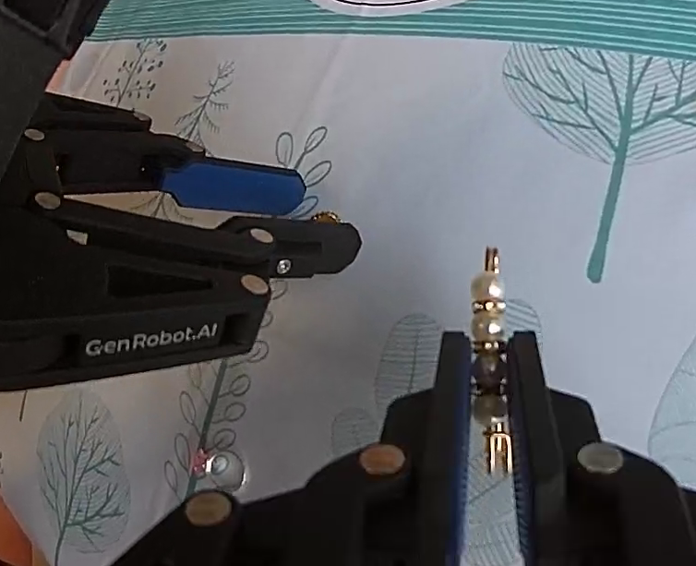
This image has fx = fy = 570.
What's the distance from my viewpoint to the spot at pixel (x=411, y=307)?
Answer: about 190 mm
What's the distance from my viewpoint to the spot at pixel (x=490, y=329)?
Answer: about 121 mm
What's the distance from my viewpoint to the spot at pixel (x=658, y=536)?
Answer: about 60 mm
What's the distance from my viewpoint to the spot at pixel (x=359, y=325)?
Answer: about 199 mm
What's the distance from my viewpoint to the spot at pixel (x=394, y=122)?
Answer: about 216 mm
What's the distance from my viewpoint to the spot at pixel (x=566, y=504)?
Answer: about 75 mm
